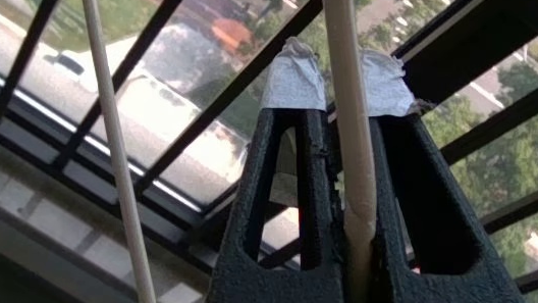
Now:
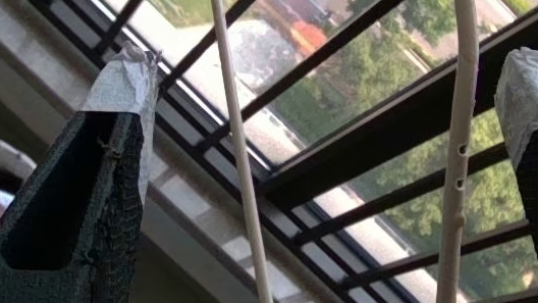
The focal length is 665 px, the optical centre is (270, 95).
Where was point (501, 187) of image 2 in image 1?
hidden
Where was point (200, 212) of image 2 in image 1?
[133, 272]
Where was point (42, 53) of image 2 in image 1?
out of view
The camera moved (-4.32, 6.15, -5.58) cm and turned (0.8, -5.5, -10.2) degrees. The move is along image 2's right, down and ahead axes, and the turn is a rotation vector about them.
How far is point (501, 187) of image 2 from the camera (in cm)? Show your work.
Match in image 1: hidden, so can't triangulate
Depth ≈ 88.8 cm
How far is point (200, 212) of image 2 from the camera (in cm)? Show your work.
Match in image 1: (133, 272)
Lens distortion: small
Corrected for the turn = (133, 272) rotated by (-0.8, 5.5, 10.2) degrees = (168, 258)
Shift in y = 258 - 212 = 46 px
Pixels from centre = 258 - 95 = 163 px
Depth = (focal length · move down - pixels from centre · move ahead) / shift = (665 · 6.15 - 163 · (-5.58)) / 46 = (4089.75 - (-909.54)) / 46 = 4999.29 / 46 = 108.7 cm
